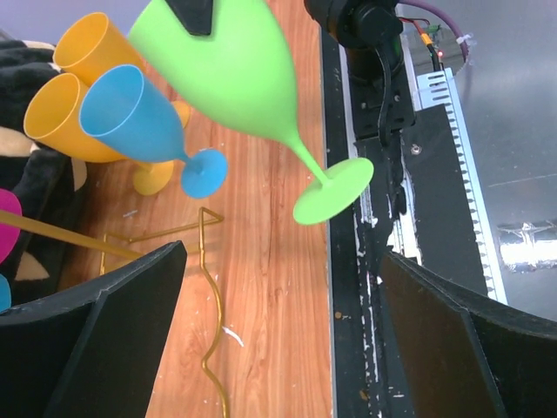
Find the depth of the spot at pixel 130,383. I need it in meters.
0.100 m
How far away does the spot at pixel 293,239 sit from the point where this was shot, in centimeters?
39.3 cm
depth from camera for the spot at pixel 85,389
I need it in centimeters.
7.8 cm
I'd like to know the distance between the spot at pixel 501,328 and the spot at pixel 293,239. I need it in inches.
12.9 in
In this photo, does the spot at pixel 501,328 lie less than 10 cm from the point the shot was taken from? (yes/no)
yes
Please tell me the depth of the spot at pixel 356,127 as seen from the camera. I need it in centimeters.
41.0 cm
